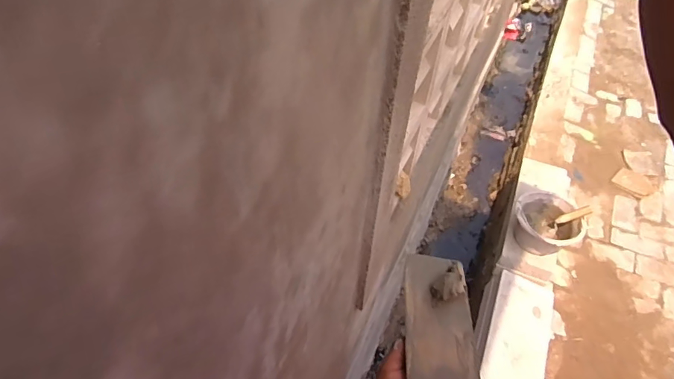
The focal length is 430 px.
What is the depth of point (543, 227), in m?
1.458
